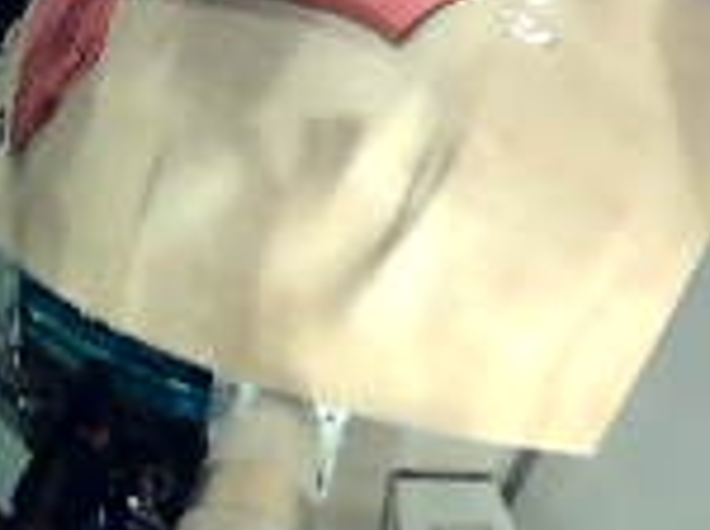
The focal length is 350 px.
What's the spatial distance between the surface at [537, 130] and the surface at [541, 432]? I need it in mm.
The distance is about 300 millimetres.
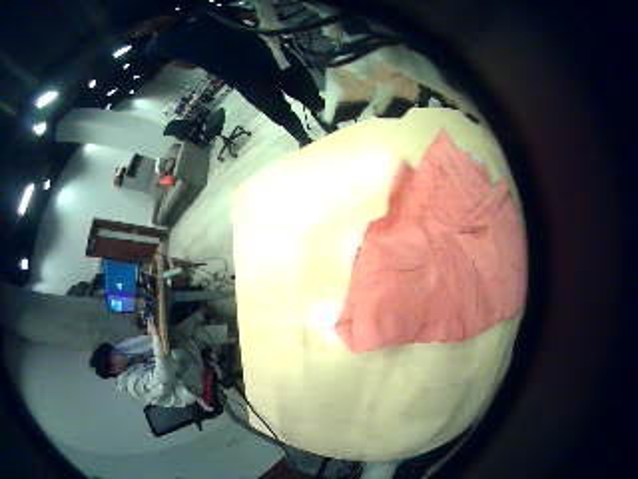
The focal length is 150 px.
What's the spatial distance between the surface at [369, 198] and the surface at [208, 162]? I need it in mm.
The distance is about 3249 millimetres.
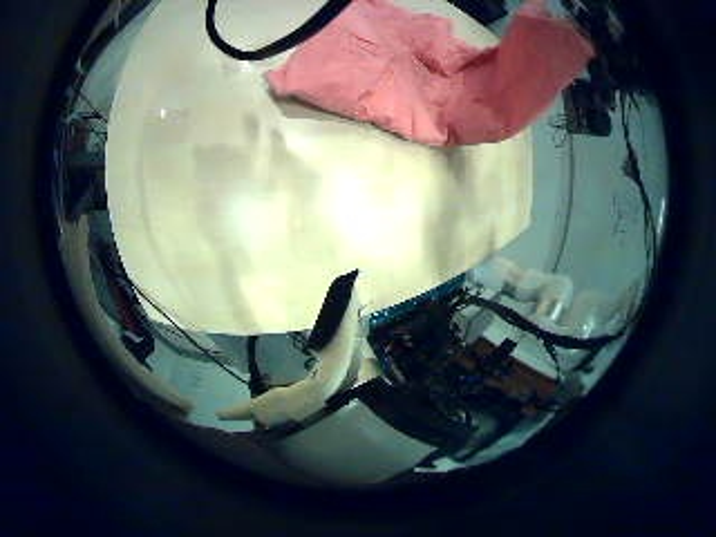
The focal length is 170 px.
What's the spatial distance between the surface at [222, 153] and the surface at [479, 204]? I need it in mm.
The distance is about 497 millimetres.
